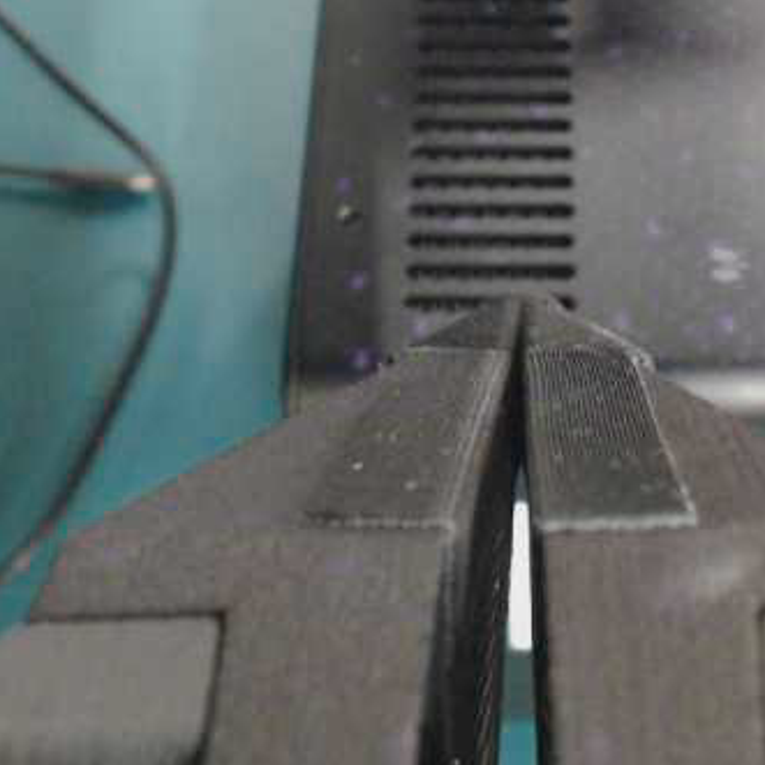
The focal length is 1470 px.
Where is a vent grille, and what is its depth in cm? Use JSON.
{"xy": [495, 70], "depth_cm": 29.7}
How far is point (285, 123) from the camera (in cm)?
53.8
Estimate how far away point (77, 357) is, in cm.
48.4
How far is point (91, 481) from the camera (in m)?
0.461
